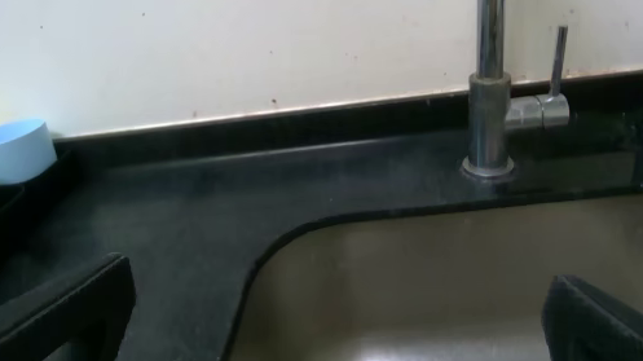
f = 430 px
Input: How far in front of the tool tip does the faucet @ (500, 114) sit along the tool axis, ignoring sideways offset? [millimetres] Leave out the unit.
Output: 286
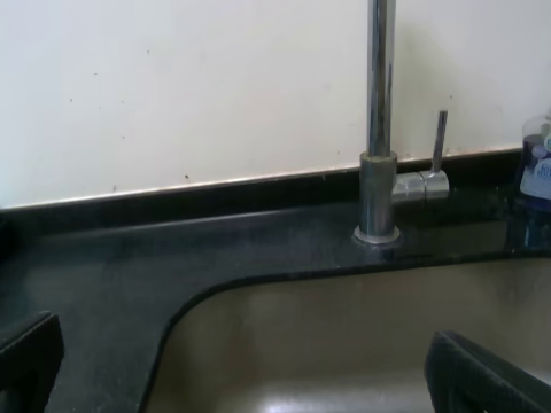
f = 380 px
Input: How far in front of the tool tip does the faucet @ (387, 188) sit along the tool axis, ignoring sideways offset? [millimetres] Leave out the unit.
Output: 286
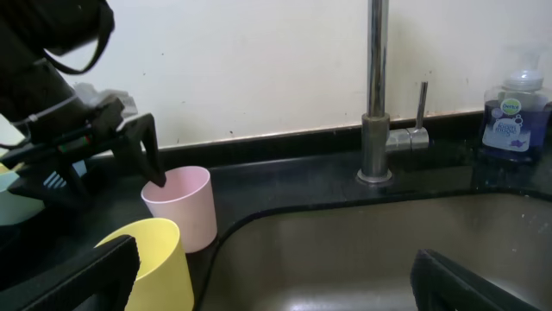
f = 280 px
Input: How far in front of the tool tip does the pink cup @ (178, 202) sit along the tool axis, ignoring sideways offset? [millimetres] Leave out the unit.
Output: 165
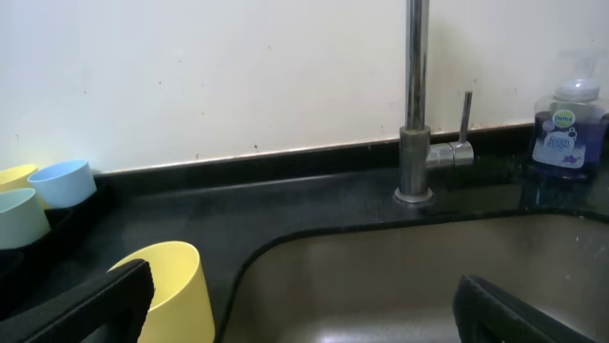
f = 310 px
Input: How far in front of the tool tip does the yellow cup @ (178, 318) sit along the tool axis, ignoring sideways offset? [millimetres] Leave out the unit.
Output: 69
